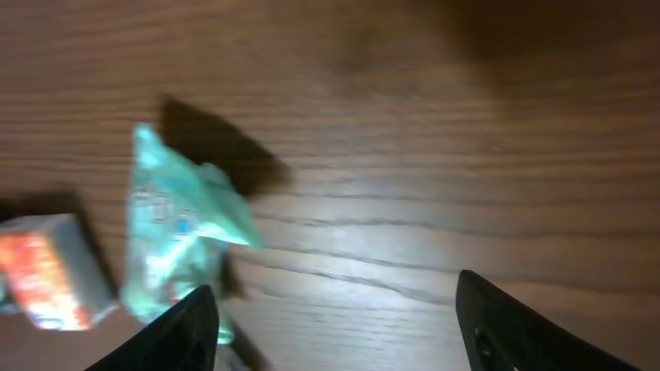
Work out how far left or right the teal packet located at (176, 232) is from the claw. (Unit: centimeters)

left 6.8 centimeters

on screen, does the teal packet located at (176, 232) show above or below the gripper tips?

above

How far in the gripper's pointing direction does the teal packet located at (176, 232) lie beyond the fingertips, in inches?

roughly 2.2 inches

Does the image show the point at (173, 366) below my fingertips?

yes

